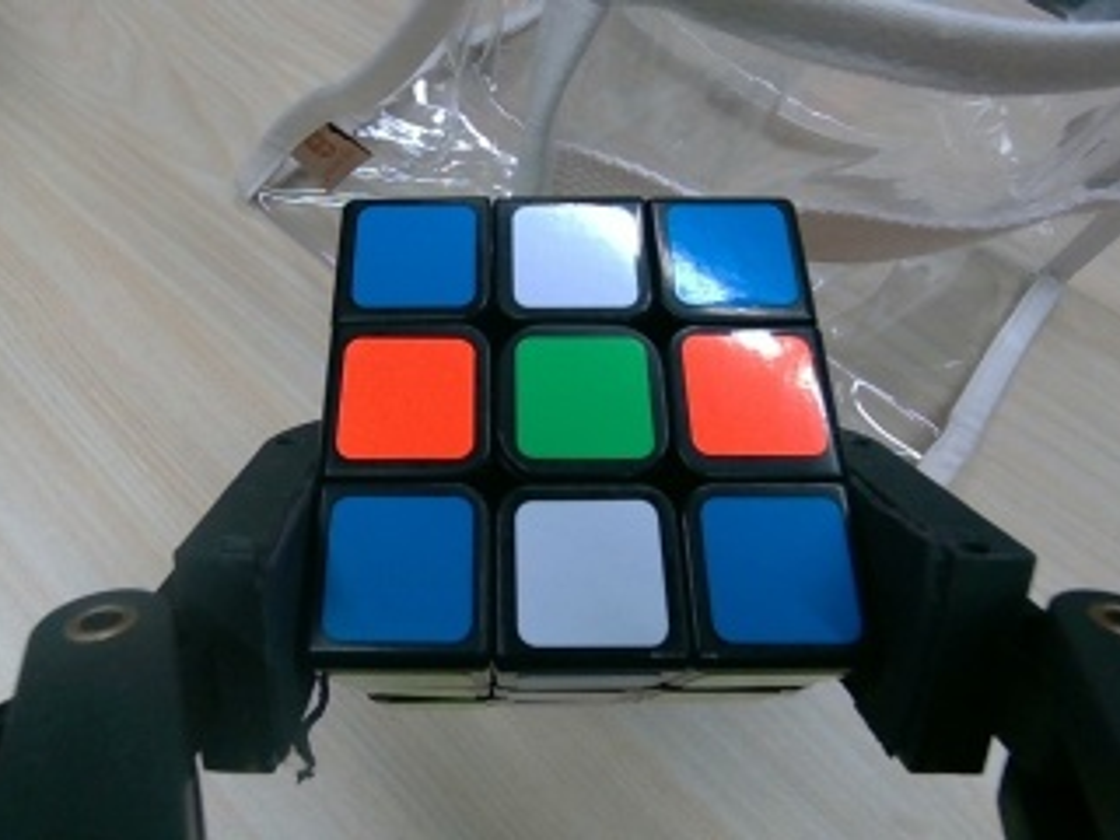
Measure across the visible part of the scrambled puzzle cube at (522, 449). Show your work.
Physical size: about 4.8 cm
Edge pixels: (327, 449), (834, 449)
Size in pixels = 834 - 327 = 507 px
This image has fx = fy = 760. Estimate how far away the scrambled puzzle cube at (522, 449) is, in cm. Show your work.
Depth = focal length * physical size / size in pixels = 760 * 4.8 / 507 = 7.2 cm
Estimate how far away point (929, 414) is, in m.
0.256
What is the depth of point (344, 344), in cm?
7.6
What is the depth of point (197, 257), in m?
0.266
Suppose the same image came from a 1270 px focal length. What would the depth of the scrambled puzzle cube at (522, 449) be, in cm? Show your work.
Depth = focal length * physical size / size in pixels = 1270 * 4.8 / 507 = 12.0 cm
